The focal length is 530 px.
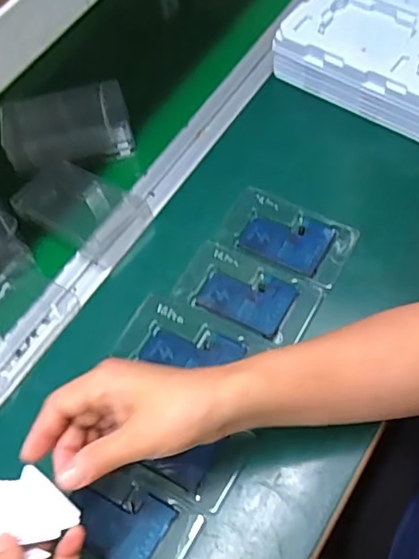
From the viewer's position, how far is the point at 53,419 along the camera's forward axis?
1.150 ft

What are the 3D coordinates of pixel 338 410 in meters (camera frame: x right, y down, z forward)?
(0.094, 0.095, 0.369)

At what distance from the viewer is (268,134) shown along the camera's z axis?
62.7 cm

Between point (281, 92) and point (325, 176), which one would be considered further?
point (281, 92)

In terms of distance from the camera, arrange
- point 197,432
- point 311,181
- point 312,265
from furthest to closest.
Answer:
1. point 311,181
2. point 312,265
3. point 197,432

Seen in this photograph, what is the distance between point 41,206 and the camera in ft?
1.958

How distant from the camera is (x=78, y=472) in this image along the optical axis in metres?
0.324

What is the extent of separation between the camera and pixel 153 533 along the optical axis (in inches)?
15.68

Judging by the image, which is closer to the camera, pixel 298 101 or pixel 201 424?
pixel 201 424

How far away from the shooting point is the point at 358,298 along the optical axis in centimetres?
49.5

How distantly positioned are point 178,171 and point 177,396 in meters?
0.328

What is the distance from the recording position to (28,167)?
0.607m

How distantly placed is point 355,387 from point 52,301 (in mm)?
304

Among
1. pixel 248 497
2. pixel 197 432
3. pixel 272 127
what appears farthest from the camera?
pixel 272 127

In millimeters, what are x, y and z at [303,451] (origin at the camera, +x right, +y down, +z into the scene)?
(78, 143, 419)

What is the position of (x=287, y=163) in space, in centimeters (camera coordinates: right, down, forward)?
(8.7, -12.0, 59.9)

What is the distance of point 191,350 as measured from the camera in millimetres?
480

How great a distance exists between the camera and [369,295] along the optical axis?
49.5 cm

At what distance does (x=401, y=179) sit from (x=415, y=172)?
1.8 cm

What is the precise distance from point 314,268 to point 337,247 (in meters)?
0.032

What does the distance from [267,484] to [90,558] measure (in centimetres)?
14.7

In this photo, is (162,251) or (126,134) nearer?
(162,251)

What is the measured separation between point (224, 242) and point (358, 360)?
212mm
